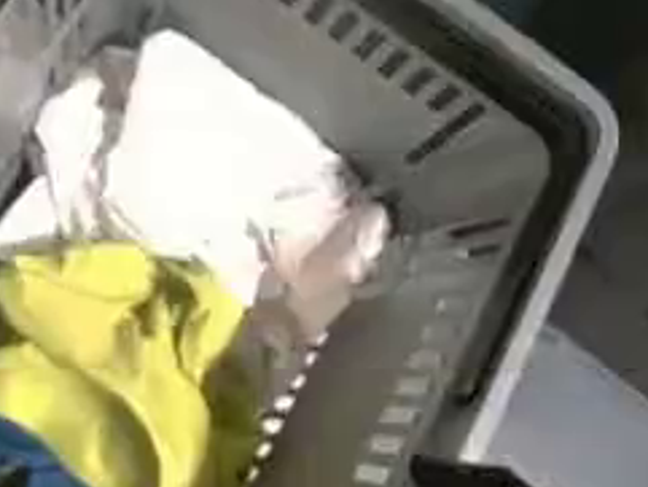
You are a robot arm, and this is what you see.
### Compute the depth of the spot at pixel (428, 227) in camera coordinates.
0.508 m, roughly.

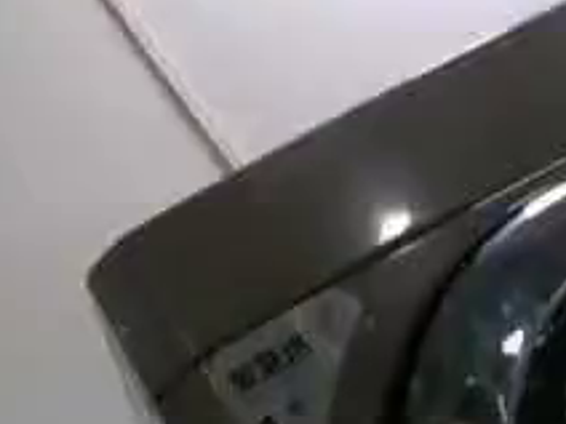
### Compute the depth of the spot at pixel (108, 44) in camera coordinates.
2.097 m, roughly.

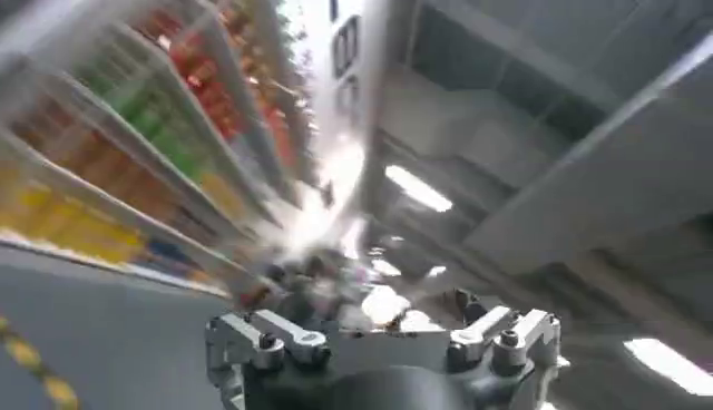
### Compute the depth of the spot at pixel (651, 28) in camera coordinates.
2.637 m, roughly.

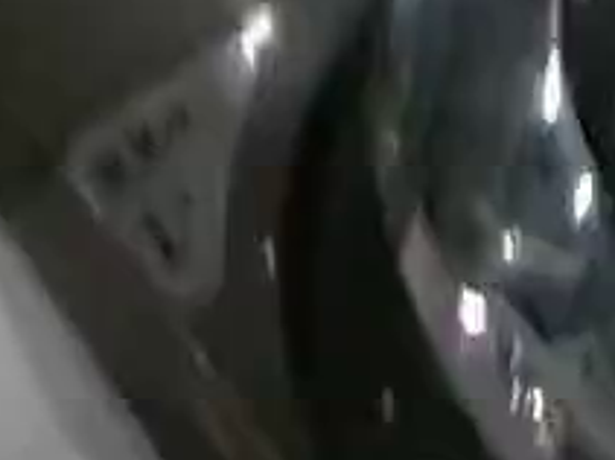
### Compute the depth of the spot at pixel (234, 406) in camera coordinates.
0.505 m, roughly.

